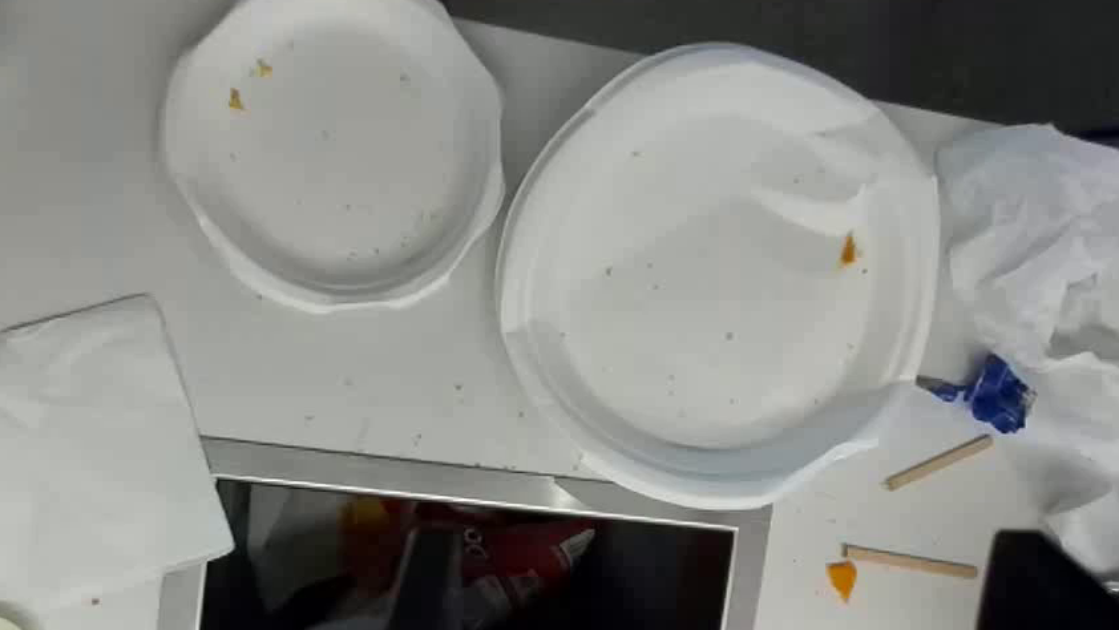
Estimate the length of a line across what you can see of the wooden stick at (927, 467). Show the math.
True size: about 6.4 cm
Edge pixels: (885, 486), (992, 438)
Size in pixels = sqrt((992 - 885)^2 + (486 - 438)^2) = 117 px
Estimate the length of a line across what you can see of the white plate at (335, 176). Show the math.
True size: about 14.4 cm
Edge pixels: (164, 146), (499, 146)
Size in pixels = 499 - 164 = 335 px
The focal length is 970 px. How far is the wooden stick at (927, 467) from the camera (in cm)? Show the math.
Distance from the camera = focal length * true size / size in pixels = 970 * 6.4 / 117 = 53.1 cm
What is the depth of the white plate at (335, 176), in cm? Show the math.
Distance from the camera = focal length * true size / size in pixels = 970 * 14.4 / 335 = 41.7 cm
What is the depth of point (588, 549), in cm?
77.9
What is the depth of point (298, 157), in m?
0.434
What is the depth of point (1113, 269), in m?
0.498
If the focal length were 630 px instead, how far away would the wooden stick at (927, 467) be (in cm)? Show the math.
Distance from the camera = focal length * true size / size in pixels = 630 * 6.4 / 117 = 34.5 cm
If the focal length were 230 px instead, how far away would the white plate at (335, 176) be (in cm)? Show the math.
Distance from the camera = focal length * true size / size in pixels = 230 * 14.4 / 335 = 9.9 cm
